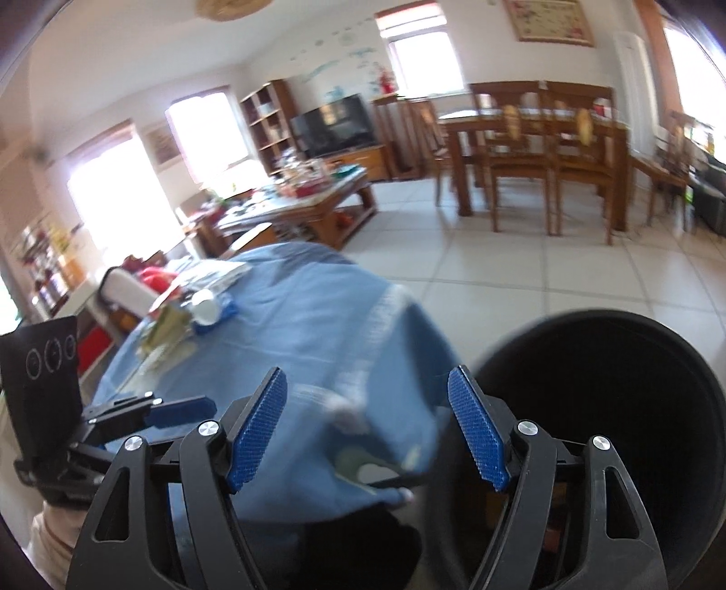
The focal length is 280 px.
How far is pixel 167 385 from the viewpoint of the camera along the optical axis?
306 millimetres

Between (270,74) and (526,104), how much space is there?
12.882ft

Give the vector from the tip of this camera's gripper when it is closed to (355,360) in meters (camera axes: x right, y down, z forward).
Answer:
(-0.010, 0.016, 0.133)

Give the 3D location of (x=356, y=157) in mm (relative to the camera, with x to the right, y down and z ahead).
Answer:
(-103, -1792, 3087)

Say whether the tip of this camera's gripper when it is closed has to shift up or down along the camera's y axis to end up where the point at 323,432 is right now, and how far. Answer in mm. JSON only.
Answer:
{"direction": "down", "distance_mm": 67}

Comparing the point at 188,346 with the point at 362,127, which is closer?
the point at 188,346

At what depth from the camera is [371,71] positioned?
8.619 ft

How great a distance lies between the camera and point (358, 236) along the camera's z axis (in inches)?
85.78

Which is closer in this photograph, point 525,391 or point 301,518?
point 301,518

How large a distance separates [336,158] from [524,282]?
2.861 m

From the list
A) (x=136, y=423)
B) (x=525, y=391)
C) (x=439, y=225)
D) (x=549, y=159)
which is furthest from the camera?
(x=439, y=225)

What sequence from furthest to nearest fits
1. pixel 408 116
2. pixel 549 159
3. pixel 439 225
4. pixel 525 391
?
pixel 408 116
pixel 439 225
pixel 549 159
pixel 525 391

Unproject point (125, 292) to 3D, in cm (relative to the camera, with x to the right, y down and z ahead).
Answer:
(-96.8, -5.2, 82.5)

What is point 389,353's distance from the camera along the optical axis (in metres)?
0.288

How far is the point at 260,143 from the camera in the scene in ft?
11.986

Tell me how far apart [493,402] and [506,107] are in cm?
169.8

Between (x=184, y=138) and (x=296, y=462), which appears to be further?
(x=184, y=138)

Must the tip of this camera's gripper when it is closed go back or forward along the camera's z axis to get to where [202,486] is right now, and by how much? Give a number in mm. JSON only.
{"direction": "back", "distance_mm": 80}

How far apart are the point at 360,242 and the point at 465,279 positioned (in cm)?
93.4

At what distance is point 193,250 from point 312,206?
1845 mm

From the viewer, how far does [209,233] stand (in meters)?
2.662

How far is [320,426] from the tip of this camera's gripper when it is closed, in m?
0.109

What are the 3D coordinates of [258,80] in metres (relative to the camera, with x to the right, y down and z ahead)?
(-1.700, -3.606, 3.181)

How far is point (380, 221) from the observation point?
227.7 cm

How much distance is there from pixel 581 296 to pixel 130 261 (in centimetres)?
353.3

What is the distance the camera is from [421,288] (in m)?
1.475

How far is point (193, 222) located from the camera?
271.2 cm
